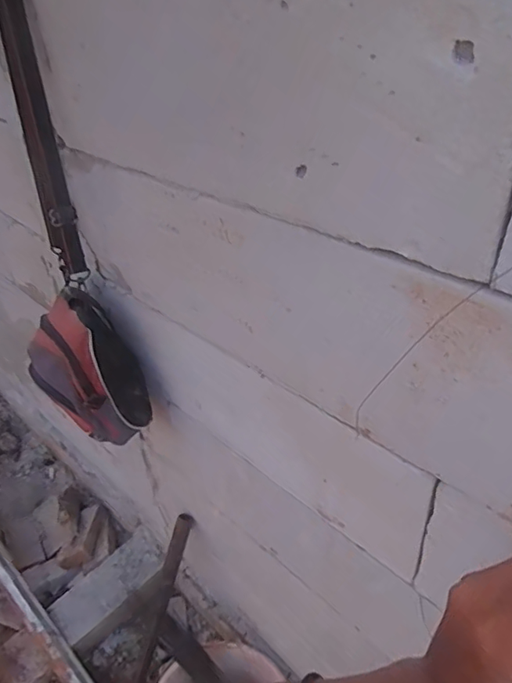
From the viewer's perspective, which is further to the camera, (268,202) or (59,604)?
(59,604)

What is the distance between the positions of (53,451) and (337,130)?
60.93 inches

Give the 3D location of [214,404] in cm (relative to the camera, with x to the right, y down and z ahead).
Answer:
(-6.0, 9.0, 76.3)

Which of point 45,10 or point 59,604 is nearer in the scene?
point 45,10

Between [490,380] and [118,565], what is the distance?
3.954ft

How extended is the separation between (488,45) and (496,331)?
180 mm

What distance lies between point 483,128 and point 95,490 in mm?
1487

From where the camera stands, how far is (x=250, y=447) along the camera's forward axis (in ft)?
2.44

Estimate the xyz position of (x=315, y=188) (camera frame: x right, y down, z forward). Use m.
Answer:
(0.048, -0.122, 0.415)

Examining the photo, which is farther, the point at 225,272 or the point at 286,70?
the point at 225,272

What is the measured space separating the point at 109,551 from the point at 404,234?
126.9 centimetres

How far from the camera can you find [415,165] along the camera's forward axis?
34.6 cm

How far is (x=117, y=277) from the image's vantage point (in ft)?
2.45

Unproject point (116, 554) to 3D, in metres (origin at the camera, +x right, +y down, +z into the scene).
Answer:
(-0.354, 0.537, 1.360)

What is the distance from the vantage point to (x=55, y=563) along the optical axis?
138.7 centimetres

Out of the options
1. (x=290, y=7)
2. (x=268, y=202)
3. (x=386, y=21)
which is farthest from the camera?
(x=268, y=202)

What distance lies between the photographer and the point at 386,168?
1.190 feet

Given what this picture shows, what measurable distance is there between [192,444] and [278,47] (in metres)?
0.65

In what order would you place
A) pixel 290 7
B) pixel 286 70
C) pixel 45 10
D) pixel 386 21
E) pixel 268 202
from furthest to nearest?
pixel 45 10 → pixel 268 202 → pixel 286 70 → pixel 290 7 → pixel 386 21

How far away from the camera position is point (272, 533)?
816 millimetres

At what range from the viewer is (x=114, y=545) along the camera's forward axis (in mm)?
1409

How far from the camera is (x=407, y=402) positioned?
459mm

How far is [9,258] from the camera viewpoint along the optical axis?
101.6cm
